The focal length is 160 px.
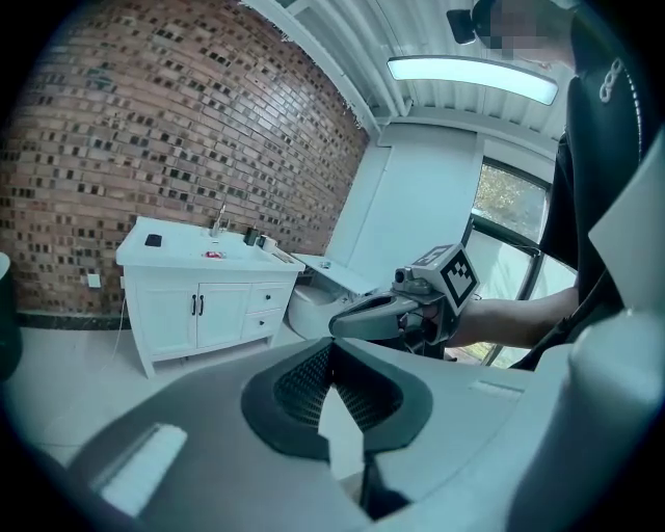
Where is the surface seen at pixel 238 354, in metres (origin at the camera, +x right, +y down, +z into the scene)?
(-0.716, 0.683, 0.988)

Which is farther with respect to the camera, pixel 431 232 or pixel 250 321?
pixel 431 232

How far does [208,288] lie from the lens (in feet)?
2.137

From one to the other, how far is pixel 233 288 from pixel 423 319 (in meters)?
0.883

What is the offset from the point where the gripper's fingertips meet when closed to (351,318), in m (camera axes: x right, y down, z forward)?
(0.012, 0.004, 0.053)

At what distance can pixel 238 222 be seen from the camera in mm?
1067

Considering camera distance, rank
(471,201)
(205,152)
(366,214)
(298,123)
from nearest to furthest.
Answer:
(205,152)
(298,123)
(471,201)
(366,214)

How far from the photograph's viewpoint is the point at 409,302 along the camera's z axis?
171mm

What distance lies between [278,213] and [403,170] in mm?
1442

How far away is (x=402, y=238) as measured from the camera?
1.558m

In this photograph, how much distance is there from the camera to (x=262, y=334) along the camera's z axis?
3.526 ft

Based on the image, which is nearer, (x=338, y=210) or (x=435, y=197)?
(x=435, y=197)

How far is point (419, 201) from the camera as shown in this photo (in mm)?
1467

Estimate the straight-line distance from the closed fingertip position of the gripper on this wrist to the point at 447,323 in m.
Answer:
0.140

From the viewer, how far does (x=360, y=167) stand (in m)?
1.854

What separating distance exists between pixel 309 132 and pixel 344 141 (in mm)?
517

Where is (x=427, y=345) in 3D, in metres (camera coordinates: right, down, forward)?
(0.127, 0.109, 0.181)

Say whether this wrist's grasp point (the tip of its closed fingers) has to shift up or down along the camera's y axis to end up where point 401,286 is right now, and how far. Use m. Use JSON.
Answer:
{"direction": "up", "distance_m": 0.022}

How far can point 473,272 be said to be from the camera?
0.536 feet

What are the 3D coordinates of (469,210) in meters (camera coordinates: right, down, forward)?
(1.313, -0.527, 1.199)

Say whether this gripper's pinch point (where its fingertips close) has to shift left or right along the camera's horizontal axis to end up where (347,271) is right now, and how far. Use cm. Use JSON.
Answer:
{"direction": "right", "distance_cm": 14.9}

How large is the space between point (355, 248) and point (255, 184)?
1245mm

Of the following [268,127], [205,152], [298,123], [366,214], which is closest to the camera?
[205,152]

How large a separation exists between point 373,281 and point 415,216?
0.822 metres

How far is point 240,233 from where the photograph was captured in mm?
1117

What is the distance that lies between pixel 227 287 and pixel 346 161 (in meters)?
1.774
